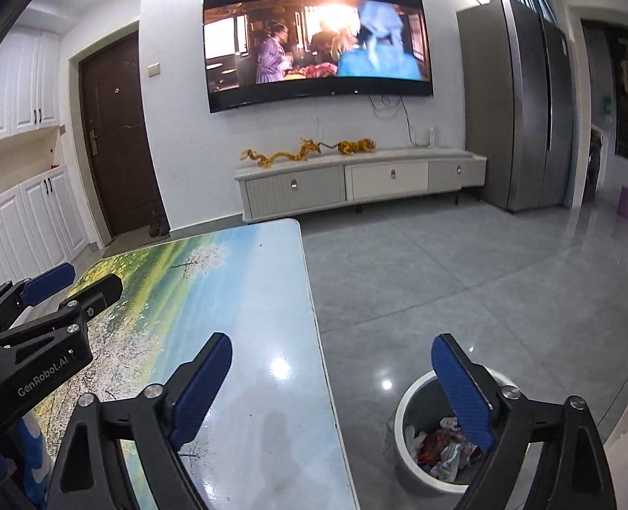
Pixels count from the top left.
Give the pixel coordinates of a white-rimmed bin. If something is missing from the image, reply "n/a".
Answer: (401, 413)
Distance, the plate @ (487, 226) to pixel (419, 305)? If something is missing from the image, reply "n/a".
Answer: n/a
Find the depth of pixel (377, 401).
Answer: approx. 0.631 meters
